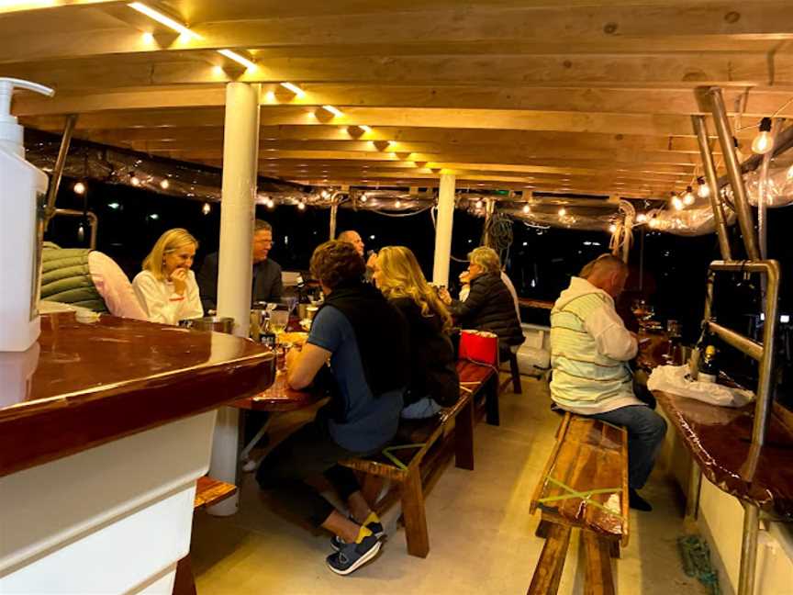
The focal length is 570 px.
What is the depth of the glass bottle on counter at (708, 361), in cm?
282.2
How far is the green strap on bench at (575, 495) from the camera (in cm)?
229.9
